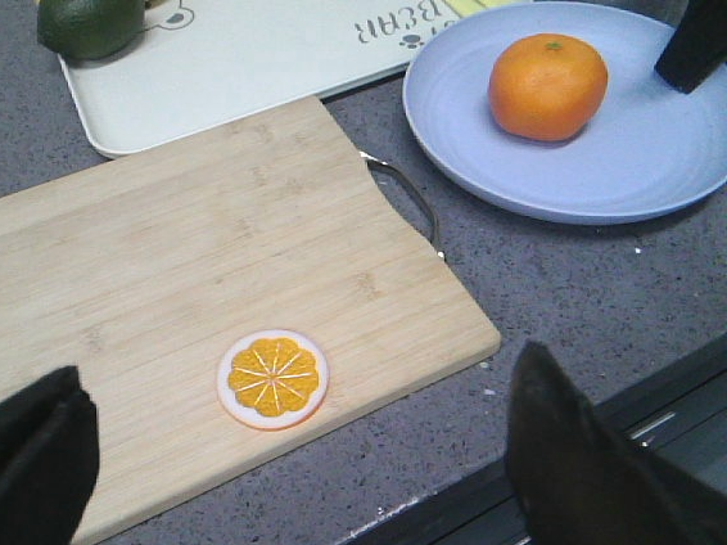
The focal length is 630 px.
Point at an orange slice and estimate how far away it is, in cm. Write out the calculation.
Pixel: (271, 379)
Opposite edges: (217, 379), (328, 379)
Size in pixels = 328 - 217 = 111 px
Physical size ~ 5.8 cm
Distance = focal length * physical size / size in pixels = 630 * 5.8 / 111 = 32.9 cm
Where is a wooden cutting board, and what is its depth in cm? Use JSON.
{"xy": [126, 269], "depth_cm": 38.0}
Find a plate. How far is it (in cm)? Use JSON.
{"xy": [648, 154], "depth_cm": 43.2}
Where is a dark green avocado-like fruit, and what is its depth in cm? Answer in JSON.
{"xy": [77, 28], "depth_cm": 49.4}
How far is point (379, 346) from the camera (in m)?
0.339
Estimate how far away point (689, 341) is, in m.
0.345
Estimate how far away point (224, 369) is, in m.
0.332
